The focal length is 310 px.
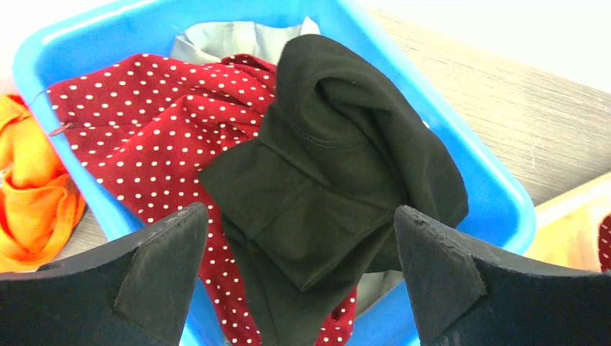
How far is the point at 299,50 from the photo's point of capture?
0.646 feet

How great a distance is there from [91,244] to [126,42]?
20.7 cm

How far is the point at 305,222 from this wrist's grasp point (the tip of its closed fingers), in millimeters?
105

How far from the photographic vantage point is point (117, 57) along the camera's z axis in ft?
0.966

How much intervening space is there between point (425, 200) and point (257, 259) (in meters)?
0.137

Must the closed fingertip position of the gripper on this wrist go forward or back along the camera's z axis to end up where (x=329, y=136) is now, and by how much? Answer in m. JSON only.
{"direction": "forward", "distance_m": 0.060}

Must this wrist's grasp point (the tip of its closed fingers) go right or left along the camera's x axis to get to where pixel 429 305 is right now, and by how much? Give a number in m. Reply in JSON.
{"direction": "right", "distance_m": 0.045}

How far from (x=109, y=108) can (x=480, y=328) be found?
0.285 metres

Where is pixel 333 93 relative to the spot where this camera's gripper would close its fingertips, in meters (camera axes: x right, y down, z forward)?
(0.020, -0.069, 0.046)

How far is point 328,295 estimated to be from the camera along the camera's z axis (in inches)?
8.72

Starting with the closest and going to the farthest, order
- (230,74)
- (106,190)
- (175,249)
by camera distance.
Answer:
(175,249)
(106,190)
(230,74)

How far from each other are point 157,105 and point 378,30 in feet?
0.751

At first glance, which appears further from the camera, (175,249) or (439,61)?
(439,61)

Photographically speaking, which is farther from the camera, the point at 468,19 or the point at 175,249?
the point at 468,19

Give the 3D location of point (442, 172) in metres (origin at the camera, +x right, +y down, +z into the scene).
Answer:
(0.120, -0.002, 0.272)

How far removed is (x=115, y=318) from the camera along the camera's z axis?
7.6 centimetres

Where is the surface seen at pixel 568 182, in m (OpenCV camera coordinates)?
(0.381, 0.010, 0.447)

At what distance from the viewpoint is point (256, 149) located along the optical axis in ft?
0.829

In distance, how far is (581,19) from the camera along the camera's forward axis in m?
0.446

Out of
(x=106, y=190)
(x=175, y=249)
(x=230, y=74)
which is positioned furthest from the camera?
(x=230, y=74)

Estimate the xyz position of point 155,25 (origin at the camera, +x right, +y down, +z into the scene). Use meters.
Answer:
(-0.146, -0.146, 0.301)

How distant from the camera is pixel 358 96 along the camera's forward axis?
0.195m

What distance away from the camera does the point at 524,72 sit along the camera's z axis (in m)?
0.502

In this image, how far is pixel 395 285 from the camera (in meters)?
0.311

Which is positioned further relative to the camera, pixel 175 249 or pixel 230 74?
pixel 230 74

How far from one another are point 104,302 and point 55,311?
14 millimetres

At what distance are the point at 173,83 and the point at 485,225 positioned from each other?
31.8 cm
